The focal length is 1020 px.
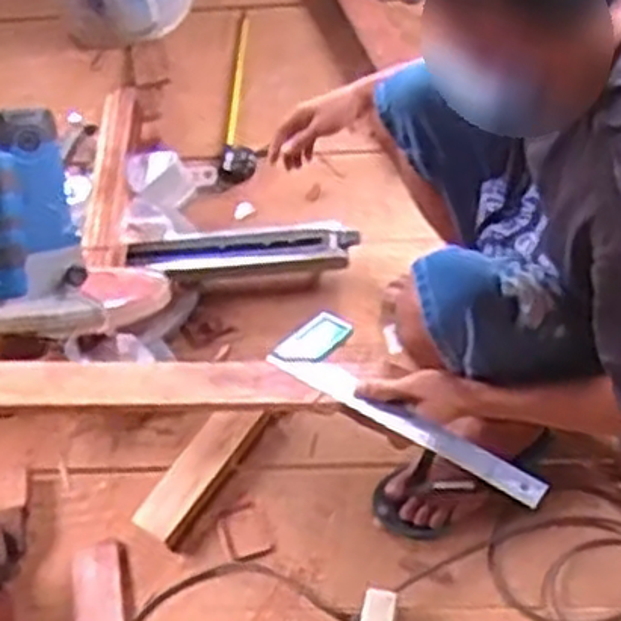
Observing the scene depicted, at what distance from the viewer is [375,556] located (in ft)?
4.477

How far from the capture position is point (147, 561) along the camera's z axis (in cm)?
139.6

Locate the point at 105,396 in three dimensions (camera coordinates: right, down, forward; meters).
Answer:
(-0.191, 0.079, 0.959)

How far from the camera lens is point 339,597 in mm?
1344

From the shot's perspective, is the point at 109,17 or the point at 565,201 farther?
the point at 109,17

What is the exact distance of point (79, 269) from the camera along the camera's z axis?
117.8 cm

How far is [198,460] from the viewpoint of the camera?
4.636ft

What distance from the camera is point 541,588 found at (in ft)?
4.370

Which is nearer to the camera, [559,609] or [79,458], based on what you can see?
[559,609]

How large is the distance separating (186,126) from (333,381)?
0.813 m

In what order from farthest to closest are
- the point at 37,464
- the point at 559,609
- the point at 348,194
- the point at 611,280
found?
the point at 348,194 > the point at 37,464 > the point at 559,609 > the point at 611,280

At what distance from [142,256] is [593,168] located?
827 millimetres

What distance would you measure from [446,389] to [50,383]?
38.7cm

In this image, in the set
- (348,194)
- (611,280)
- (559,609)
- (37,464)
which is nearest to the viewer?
(611,280)

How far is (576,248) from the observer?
99.9cm

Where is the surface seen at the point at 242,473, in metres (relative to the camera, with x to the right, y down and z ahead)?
(-0.094, 0.225, 1.431)

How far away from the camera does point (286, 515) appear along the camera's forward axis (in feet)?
4.595

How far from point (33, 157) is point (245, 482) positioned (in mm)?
545

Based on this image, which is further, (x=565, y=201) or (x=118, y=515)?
(x=118, y=515)

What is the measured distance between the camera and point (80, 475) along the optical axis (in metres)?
1.465

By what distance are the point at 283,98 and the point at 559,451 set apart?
2.538ft

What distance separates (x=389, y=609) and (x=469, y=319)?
432 millimetres

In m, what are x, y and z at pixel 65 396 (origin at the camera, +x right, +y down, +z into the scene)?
(-0.225, 0.078, 0.949)
